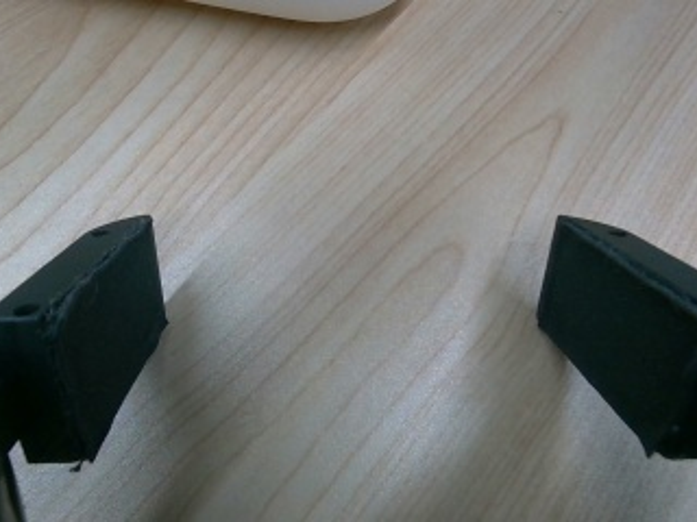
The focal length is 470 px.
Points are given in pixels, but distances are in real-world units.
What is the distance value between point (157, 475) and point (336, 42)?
0.117 metres

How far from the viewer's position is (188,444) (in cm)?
9.1

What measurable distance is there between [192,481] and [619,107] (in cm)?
13.8

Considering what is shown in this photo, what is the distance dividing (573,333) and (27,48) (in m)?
0.151

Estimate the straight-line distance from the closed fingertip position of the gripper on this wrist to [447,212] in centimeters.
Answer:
2.7

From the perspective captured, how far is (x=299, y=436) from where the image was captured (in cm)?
9.3

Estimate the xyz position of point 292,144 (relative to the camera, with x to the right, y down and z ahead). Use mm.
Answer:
(-14, -29, 118)

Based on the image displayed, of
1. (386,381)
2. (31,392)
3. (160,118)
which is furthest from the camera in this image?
(160,118)

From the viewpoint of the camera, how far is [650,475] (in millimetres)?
95

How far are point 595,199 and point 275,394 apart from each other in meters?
0.089

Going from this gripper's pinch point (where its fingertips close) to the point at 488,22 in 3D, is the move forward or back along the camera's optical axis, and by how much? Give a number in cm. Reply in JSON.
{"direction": "forward", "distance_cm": 2.6}

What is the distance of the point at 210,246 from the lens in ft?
0.350

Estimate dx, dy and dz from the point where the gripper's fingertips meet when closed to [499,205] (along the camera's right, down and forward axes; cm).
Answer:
(3.2, -2.0, 0.3)

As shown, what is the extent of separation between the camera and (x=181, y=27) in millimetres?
131

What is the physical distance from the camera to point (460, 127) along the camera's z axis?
124 millimetres

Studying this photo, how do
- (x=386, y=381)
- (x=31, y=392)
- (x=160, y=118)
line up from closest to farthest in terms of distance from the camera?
(x=31, y=392), (x=386, y=381), (x=160, y=118)

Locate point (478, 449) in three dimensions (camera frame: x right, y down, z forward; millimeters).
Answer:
(25, 37, 94)

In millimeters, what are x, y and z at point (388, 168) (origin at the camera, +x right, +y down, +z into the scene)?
(10, -23, 117)

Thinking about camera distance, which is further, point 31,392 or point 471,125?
point 471,125

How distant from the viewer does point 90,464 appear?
0.290 ft

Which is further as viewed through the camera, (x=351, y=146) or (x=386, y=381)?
(x=351, y=146)

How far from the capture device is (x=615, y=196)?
119 mm

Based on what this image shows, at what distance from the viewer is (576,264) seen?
67 mm

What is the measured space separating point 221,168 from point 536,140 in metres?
0.081

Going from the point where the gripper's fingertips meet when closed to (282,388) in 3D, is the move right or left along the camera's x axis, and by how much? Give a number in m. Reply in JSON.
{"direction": "left", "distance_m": 0.017}

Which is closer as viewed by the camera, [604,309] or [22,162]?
[604,309]

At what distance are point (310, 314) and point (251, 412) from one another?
0.077 feet
